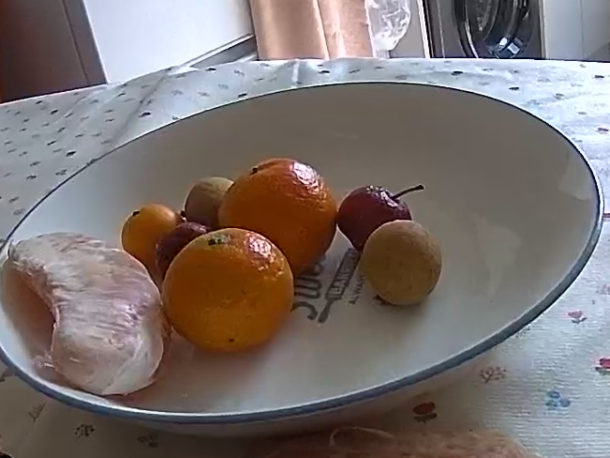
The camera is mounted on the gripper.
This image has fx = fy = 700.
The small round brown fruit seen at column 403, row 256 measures 2.6 cm across.
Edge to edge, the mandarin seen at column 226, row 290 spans 4.0 cm.
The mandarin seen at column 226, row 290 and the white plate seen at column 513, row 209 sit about 10.3 cm from each other.
